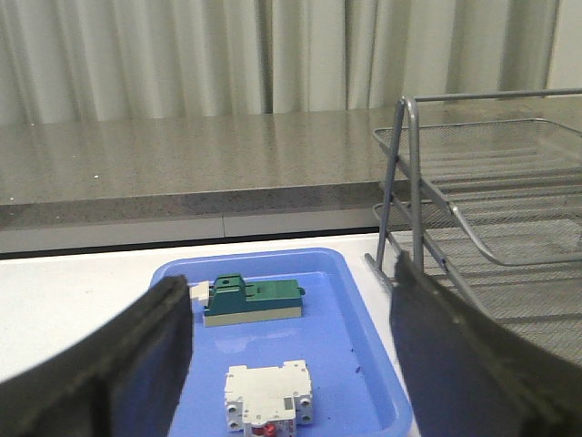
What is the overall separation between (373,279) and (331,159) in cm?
30.3

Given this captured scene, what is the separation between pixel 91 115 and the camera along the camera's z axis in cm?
130.4

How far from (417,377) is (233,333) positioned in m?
0.458

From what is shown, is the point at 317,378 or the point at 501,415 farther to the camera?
the point at 317,378

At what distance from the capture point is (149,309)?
9.2 centimetres

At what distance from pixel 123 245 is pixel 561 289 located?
65.1cm

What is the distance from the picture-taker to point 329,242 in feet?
2.460

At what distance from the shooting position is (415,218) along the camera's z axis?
1.519 feet

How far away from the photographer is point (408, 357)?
0.108m

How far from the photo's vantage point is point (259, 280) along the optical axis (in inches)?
25.03

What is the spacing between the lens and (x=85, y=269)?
0.701m

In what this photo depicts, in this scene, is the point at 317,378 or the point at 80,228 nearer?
the point at 317,378

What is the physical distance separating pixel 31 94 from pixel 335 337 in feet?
3.784

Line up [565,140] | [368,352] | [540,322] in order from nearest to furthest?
1. [368,352]
2. [540,322]
3. [565,140]

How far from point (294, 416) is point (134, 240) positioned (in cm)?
47.5

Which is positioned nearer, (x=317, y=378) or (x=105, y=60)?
(x=317, y=378)

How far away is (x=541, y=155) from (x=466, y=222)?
0.342 m

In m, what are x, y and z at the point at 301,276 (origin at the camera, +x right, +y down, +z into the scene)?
(0.014, 0.113, 0.647)

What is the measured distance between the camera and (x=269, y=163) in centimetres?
86.1

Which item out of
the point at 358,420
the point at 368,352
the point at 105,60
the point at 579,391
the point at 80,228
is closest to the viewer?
the point at 579,391

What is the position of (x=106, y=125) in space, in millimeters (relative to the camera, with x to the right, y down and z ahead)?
(-517, -204, 1253)

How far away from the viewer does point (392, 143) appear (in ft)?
1.736

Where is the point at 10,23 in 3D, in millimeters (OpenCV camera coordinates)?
(-738, -459, 1176)
